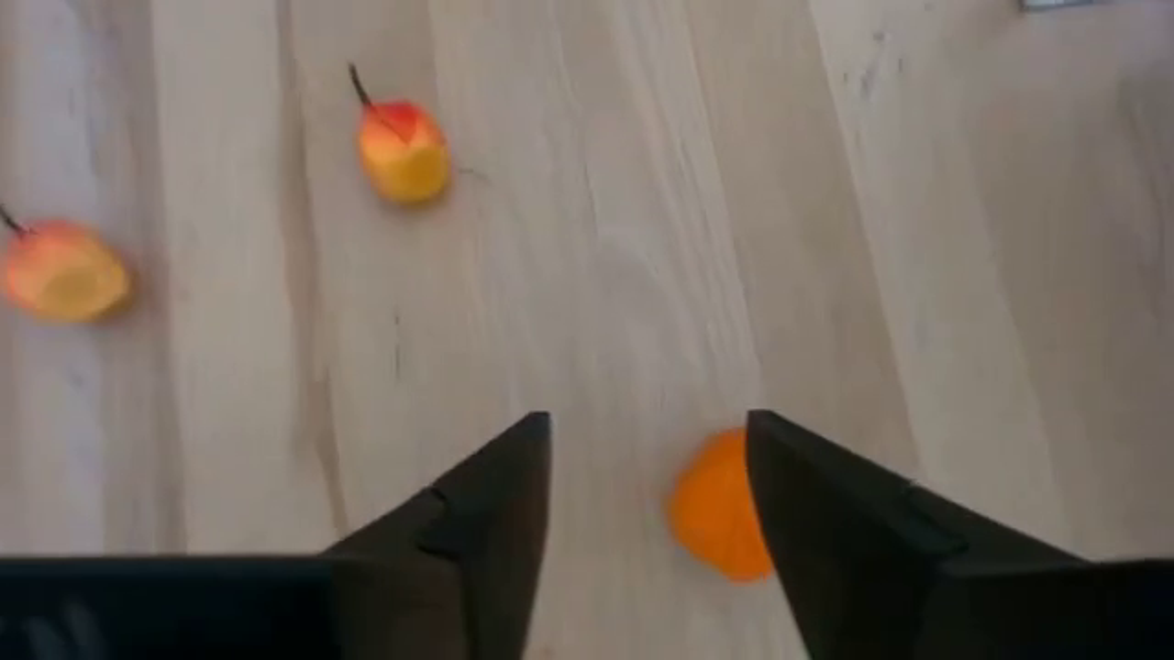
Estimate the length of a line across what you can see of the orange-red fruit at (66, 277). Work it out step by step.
Actual span ~ 3.0 cm
Endpoints: (66, 220), (66, 321)
Apparent span = 321 - 220 = 101 px
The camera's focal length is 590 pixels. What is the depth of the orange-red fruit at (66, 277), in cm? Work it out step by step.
Depth = focal length * actual span / apparent span = 590 * 3.0 / 101 = 17.5 cm
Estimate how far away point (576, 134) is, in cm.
20.7
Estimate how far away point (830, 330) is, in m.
0.20
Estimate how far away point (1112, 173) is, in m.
0.22
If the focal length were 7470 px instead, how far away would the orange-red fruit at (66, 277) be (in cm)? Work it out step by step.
Depth = focal length * actual span / apparent span = 7470 * 3.0 / 101 = 221.9 cm
